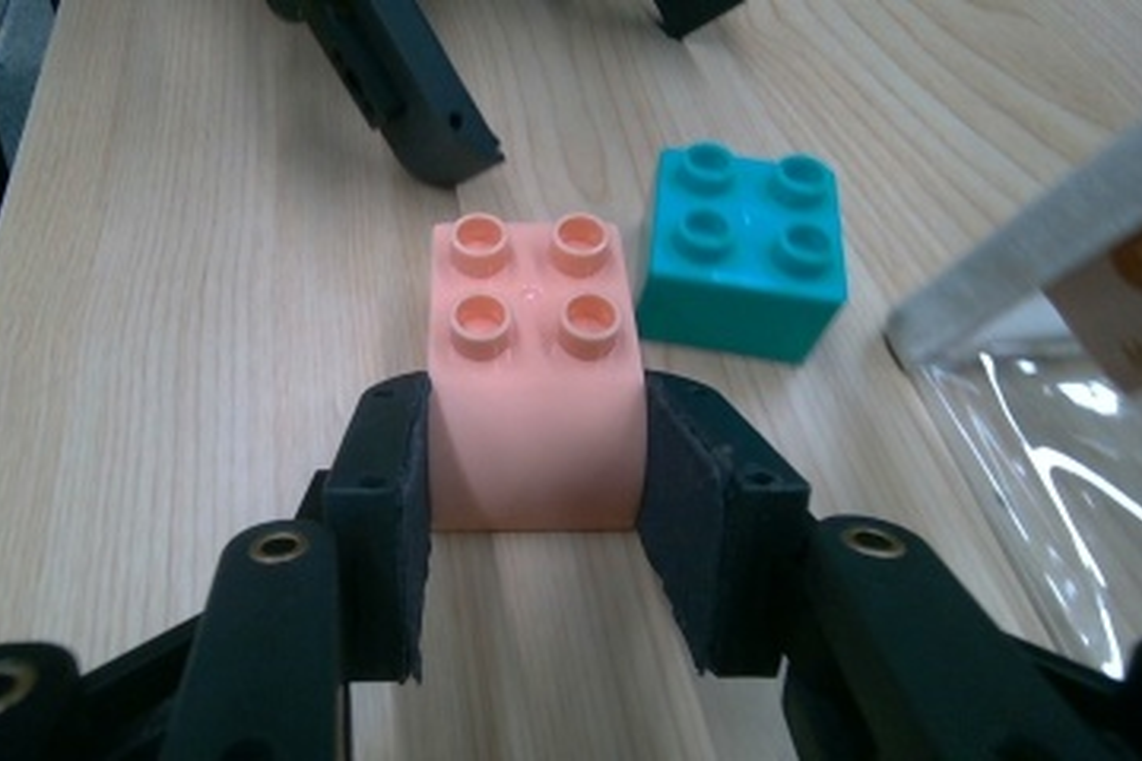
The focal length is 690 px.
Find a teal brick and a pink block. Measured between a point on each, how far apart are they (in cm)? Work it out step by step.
Teal brick: at (747, 277), depth ≈ 10.9 cm
Pink block: at (537, 413), depth ≈ 8.5 cm
Difference in the image plane ≈ 4.1 cm
Depth difference = 10.9 − 8.5 = 2.4 cm
Straight-line distance = √(difference in the image plane² + depth difference²) = √(4.1² + 2.4²) = 4.8 cm
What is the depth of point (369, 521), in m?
0.066
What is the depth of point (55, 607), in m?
0.100
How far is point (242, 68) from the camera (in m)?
0.170
